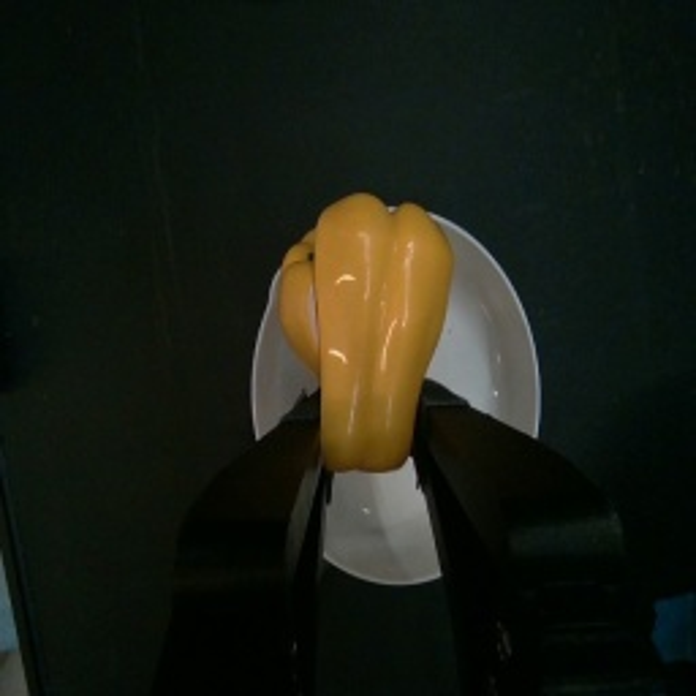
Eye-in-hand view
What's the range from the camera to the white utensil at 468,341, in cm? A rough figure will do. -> 20
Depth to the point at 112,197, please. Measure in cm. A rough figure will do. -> 22
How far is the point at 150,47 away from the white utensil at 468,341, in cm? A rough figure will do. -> 19
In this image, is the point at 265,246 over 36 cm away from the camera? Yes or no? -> no
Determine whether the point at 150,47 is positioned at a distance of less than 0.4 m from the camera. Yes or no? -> yes
